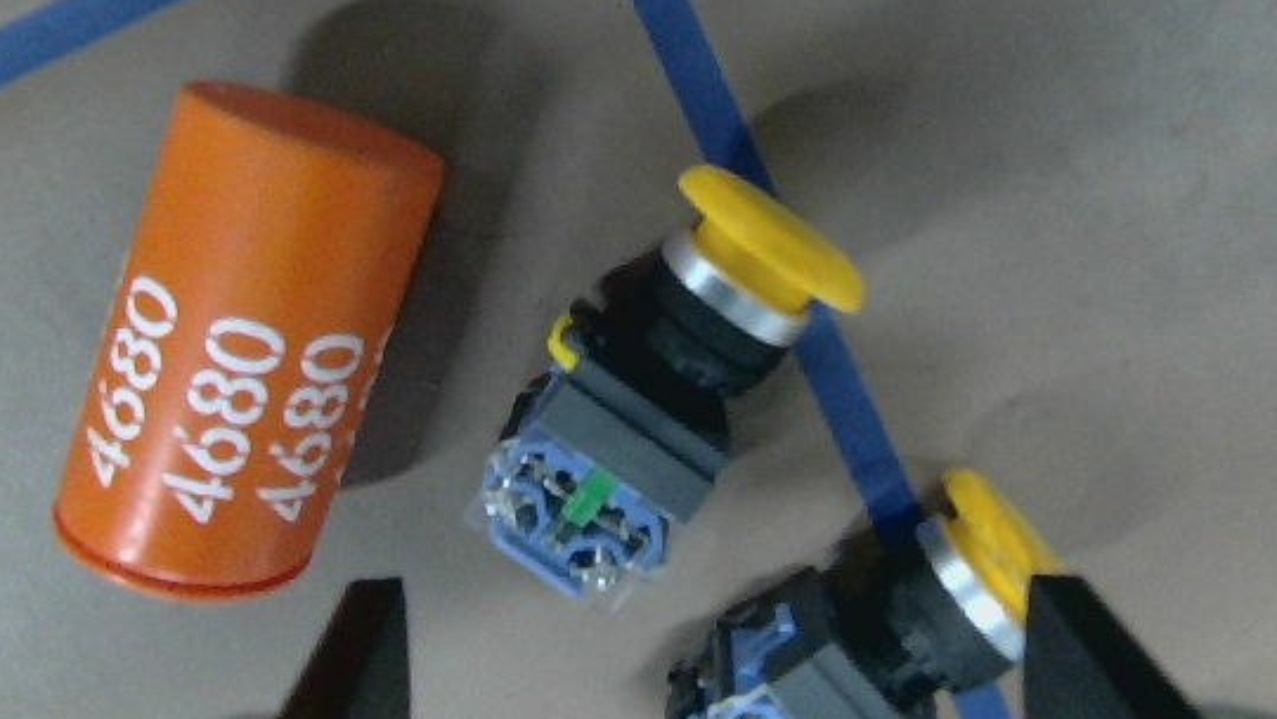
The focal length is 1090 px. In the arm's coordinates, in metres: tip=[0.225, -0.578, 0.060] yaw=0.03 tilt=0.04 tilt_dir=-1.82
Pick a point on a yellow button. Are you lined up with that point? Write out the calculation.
Yellow button: pixel (670, 381)
Going straight down, the gripper lands at: (713, 516)
Offset right in the picture ≈ -0.007 m
Offset up in the picture ≈ 0.022 m
Picture right, in the arm's axes = (cos(yaw), sin(yaw)) = (cos(0.03), sin(0.03)) = (1.000, 0.030)
Picture up, in the arm's axes = (-sin(yaw), cos(yaw)) = (-0.030, 1.000)
Move = offset right × picture right + offset up × picture up = -0.007 × (1.000, 0.030) + 0.022 × (-0.030, 1.000) = (-0.008, 0.022) m
Target = tip + move = (0.225, -0.578) + (-0.008, 0.022) = (0.217, -0.556) m
Length of the move = √((-0.008)² + 0.022²) = 0.023 m
Lined up (within 0.02 m)? 0.023 ≥ 0.02, so no
